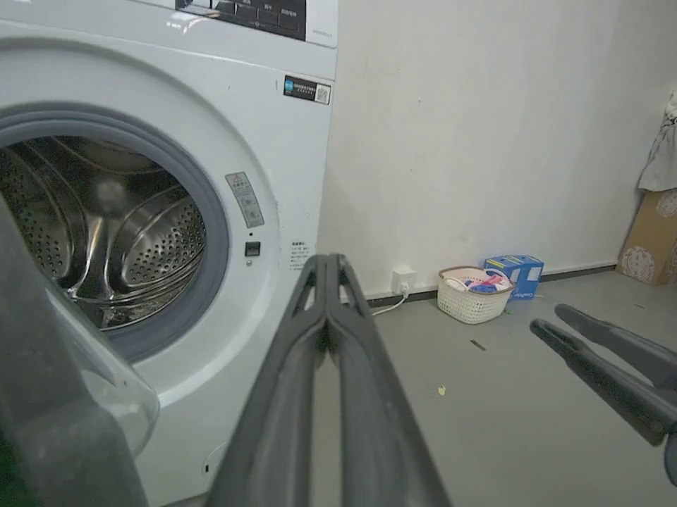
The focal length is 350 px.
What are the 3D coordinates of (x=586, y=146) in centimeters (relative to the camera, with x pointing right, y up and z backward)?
(119.4, 51.9, -162.4)

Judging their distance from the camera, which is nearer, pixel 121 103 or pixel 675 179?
pixel 121 103

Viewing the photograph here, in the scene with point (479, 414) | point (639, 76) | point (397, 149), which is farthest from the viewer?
point (639, 76)

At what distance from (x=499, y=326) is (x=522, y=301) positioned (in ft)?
1.089

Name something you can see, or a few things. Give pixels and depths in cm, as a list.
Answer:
- blue box [517, 269]: 154.0 cm

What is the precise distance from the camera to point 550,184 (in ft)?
5.233

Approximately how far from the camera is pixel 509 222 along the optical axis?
156.4cm

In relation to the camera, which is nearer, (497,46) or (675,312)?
(497,46)

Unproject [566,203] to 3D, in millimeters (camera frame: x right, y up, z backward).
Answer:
(1143, 252, -1709)

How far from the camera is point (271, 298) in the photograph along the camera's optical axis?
510 mm

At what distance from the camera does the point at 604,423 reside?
908 mm

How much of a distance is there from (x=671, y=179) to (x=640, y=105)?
0.444m

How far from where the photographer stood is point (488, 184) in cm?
141.5

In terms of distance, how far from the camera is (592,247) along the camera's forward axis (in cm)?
197.4

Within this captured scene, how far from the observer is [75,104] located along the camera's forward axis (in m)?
0.339

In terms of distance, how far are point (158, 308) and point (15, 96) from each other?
0.291 metres

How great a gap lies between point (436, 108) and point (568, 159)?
84.8 cm

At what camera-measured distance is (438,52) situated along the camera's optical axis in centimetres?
110.6
